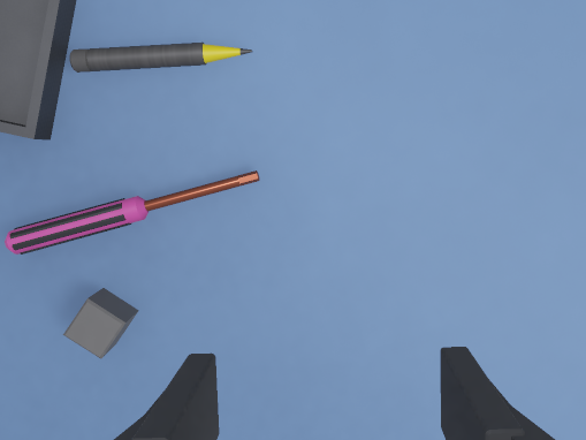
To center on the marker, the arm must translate left.
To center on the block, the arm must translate left.
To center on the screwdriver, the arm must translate left.
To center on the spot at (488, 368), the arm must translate right.
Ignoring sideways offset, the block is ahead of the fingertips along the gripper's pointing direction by 115 mm.
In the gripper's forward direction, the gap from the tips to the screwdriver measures 124 mm.
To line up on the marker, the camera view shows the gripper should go up.
